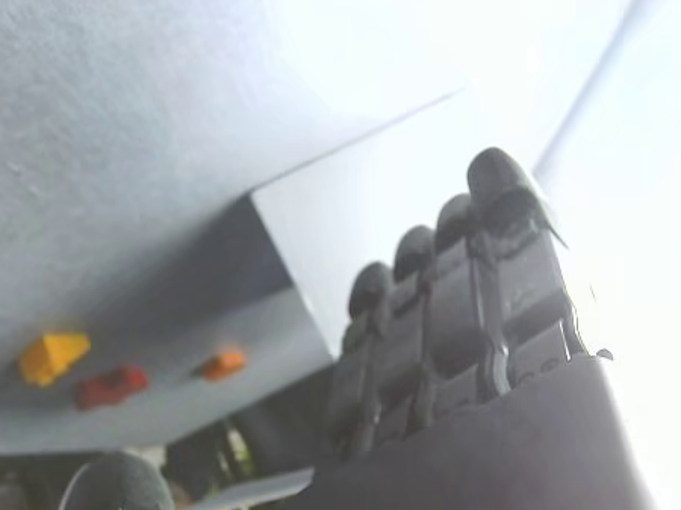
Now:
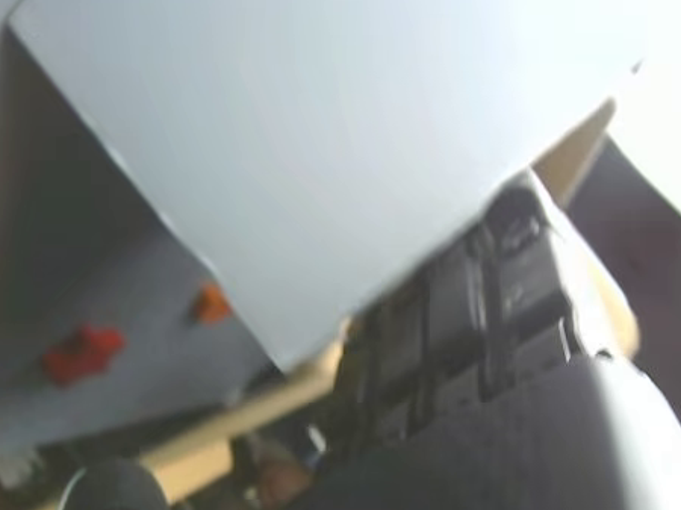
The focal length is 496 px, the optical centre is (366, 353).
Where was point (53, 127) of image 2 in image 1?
[221, 243]
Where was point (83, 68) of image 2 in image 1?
[296, 241]
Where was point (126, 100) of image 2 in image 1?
[320, 270]
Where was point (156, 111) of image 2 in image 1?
[339, 283]
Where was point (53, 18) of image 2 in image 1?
[281, 204]
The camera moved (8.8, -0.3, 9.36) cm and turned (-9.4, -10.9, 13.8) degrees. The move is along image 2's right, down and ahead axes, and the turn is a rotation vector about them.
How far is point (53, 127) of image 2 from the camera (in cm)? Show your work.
Same point in image 1: (221, 243)
Lens distortion: small
Corrected for the turn = (221, 243) rotated by (9.4, 10.9, -13.8) degrees = (283, 188)
Parallax in x = 283 - 53 = 230 px
Pixels from centre = 283 - 366 = -83 px
Depth = (focal length × move right - pixels from centre × move ahead) / parallax = (496 × 8.8 - (-83) × 9.36) / 230 = (4364.8 - (-776.88)) / 230 = 5141.68 / 230 = 22.4 cm
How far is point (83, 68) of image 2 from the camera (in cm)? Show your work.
Same point in image 1: (296, 241)
Lens distortion: small
Corrected for the turn = (296, 241) rotated by (9.4, 10.9, -13.8) degrees = (353, 164)
Parallax in x = 353 - 83 = 270 px
Pixels from centre = 353 - 366 = -13 px
Depth = (focal length × move right - pixels from centre × move ahead) / parallax = (496 × 8.8 - (-13) × 9.36) / 270 = (4364.8 - (-121.68)) / 270 = 4486.48 / 270 = 16.6 cm
